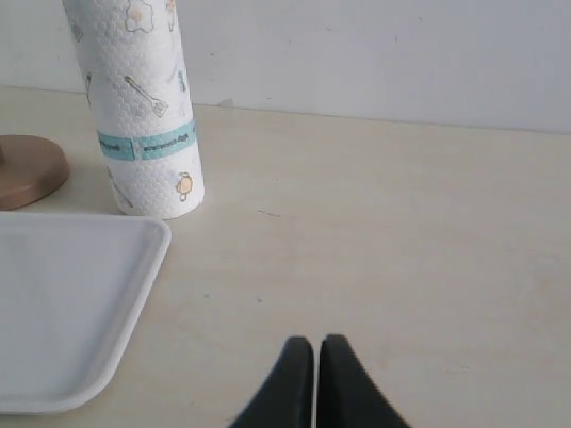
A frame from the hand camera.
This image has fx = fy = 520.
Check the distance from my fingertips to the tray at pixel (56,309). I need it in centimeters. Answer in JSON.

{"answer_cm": 31.4}

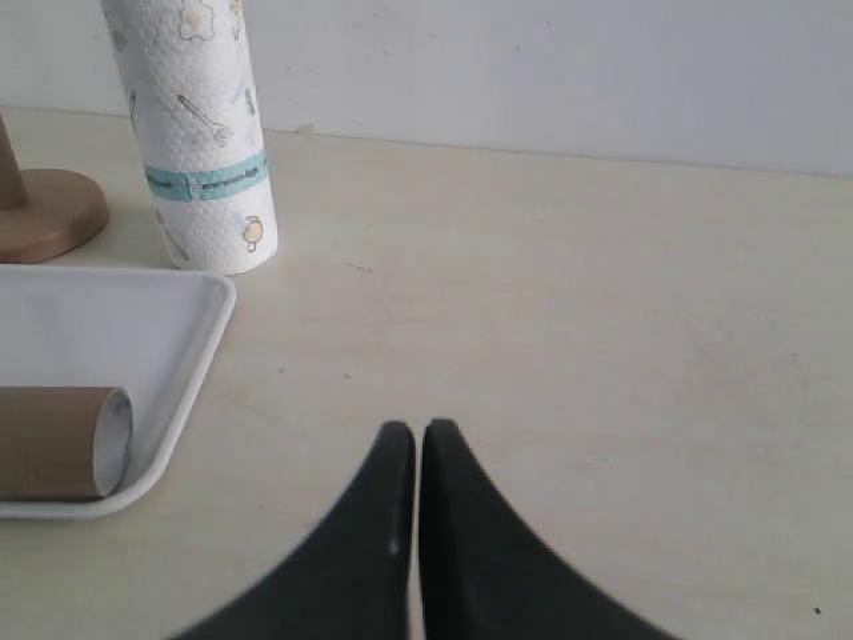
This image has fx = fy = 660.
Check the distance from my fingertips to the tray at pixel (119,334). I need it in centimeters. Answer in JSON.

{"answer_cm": 34.7}

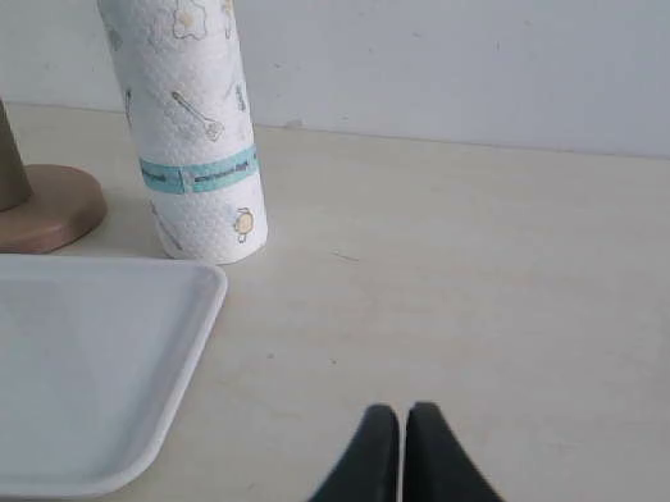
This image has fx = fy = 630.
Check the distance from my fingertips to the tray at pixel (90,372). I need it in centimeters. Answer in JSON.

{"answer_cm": 31.4}

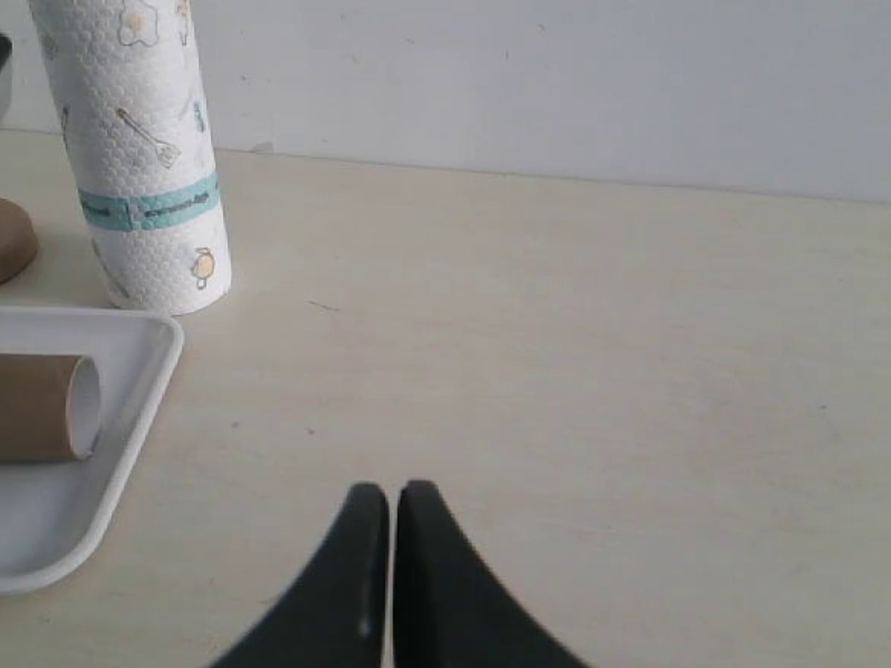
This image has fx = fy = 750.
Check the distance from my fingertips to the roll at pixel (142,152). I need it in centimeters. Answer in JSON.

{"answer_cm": 34.4}

